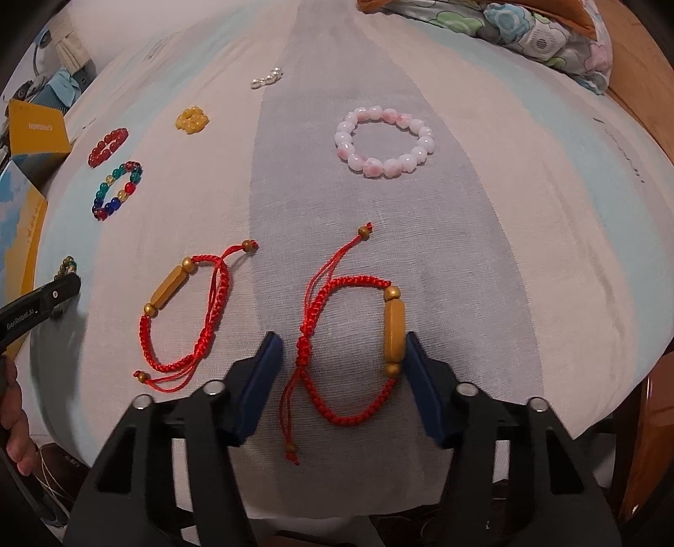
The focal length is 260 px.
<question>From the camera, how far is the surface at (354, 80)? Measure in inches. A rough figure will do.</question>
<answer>8 in</answer>
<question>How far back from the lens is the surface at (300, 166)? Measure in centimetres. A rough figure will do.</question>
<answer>16 cm</answer>
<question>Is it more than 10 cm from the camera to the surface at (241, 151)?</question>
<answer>yes</answer>
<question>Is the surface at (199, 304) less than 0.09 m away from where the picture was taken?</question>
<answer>no</answer>
